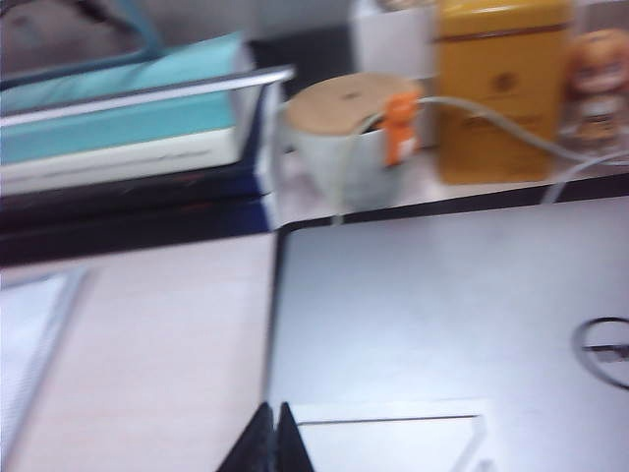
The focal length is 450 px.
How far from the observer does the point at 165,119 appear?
0.346 meters

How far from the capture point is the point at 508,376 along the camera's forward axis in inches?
7.86

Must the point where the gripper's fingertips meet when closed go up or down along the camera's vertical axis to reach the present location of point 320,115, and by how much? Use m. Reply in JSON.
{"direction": "up", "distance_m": 0.124}

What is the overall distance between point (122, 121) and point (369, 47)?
0.676 feet

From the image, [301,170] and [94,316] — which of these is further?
[301,170]

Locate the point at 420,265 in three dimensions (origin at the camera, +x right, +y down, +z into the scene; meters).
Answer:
(0.059, 0.018, 0.263)

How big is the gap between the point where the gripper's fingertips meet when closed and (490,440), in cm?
12.2

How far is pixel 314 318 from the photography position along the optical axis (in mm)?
243

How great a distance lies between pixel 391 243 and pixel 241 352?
0.113 metres

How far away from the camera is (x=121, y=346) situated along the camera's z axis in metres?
0.280

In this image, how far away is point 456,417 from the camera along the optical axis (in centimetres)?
18.8

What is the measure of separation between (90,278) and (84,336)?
0.061m

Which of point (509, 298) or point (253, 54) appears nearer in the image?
point (509, 298)

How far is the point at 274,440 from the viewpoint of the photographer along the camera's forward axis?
3.34 inches

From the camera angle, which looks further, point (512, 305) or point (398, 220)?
point (398, 220)

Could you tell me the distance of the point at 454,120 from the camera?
13.23 inches

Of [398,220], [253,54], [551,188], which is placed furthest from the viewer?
[253,54]

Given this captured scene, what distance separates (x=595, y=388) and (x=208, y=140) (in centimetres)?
28.9

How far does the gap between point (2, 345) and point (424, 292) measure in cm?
27.2

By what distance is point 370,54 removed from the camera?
37.5cm

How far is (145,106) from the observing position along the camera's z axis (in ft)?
1.130

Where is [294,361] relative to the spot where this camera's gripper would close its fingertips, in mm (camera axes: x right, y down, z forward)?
(-4, 26, 127)

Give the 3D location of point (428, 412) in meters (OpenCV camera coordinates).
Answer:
(0.046, 0.076, 0.192)

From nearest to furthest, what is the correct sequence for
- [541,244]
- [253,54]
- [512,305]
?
[512,305], [541,244], [253,54]

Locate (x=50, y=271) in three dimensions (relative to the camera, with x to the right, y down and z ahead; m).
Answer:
(-0.211, 0.029, 0.352)

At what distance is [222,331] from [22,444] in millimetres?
117

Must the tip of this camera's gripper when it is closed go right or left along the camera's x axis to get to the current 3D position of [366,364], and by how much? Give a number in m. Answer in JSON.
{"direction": "right", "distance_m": 0.031}
